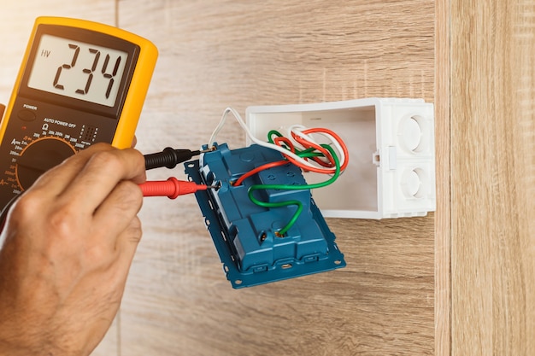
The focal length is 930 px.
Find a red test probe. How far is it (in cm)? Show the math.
Pixel: (171, 188)
Opposite edges: (141, 189), (216, 187)
Span in pixels = sqrt((216 - 141)**2 + (189 - 187)**2) = 75 px
True span ~ 5.2 cm
Distance from the camera = focal length * true span / span in pixels = 930 * 5.2 / 75 = 64.5 cm
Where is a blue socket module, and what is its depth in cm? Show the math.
Pixel: (261, 224)
Opposite edges: (203, 154), (311, 273)
Span in pixels = sqrt((311 - 203)**2 + (273 - 154)**2) = 161 px
True span ~ 12.0 cm
Distance from the camera = focal length * true span / span in pixels = 930 * 12.0 / 161 = 69.3 cm
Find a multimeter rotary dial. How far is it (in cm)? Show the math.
Pixel: (40, 159)
Opposite edges: (16, 177), (65, 141)
Span in pixels = sqrt((65 - 16)**2 + (177 - 141)**2) = 61 px
True span ~ 5.0 cm
Distance from the camera = focal length * true span / span in pixels = 930 * 5.0 / 61 = 76.2 cm
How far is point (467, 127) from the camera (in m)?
0.728
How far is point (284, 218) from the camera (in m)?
0.695
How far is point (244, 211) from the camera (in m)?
0.698
